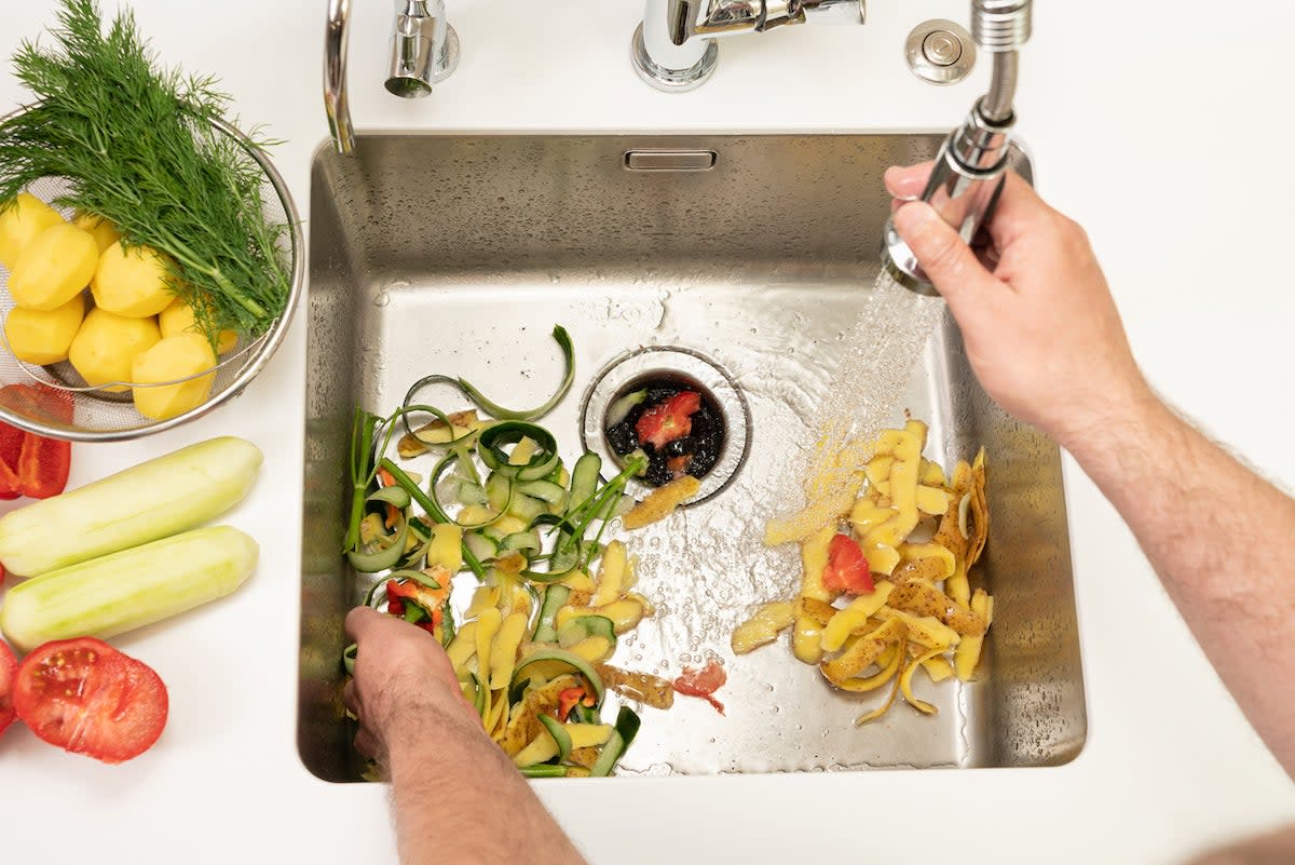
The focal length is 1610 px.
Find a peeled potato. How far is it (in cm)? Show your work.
Position in the image: (110, 346)
Endpoints: (73, 366), (155, 321)
Size in the image = √((155 - 73)² + (366 - 321)²) = 94 px
Physical size ≈ 4.7 cm
Distance = focal length × physical size / size in the image = 1610 × 4.7 / 94 = 80.5 cm
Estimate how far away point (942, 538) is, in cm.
97.9
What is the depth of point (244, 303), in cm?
82.8
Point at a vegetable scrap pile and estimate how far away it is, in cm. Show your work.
Position in the image: (514, 571)
Endpoints: (409, 389), (619, 758)
Size in the image = √((619 - 409)² + (758 - 389)²) = 425 px
Physical size ≈ 25.5 cm
Distance = focal length × physical size / size in the image = 1610 × 25.5 / 425 = 96.6 cm
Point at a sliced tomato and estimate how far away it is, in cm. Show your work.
Position in the image: (91, 700)
Endpoints: (17, 675), (164, 724)
Size in the image = √((164 - 17)² + (724 - 675)²) = 155 px
Physical size ≈ 7.6 cm
Distance = focal length × physical size / size in the image = 1610 × 7.6 / 155 = 78.9 cm
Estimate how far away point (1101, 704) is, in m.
0.841
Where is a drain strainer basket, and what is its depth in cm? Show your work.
Position in the image: (682, 375)
Endpoints: (594, 379), (750, 437)
Size in the image = √((750 - 594)² + (437 - 379)²) = 166 px
Physical size ≈ 10.7 cm
Distance = focal length × physical size / size in the image = 1610 × 10.7 / 166 = 103.8 cm
